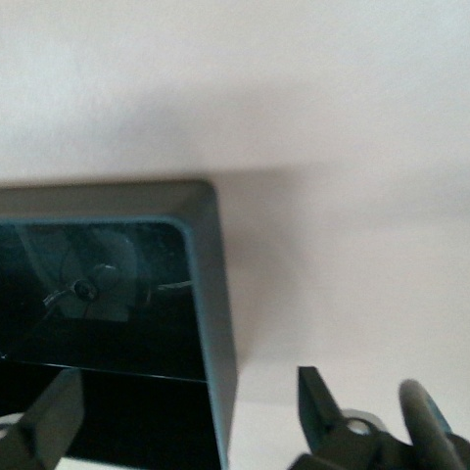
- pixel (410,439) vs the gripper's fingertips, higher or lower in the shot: lower
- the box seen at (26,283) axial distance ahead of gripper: 219 mm
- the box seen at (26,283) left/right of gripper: left
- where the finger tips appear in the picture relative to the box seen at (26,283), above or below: below
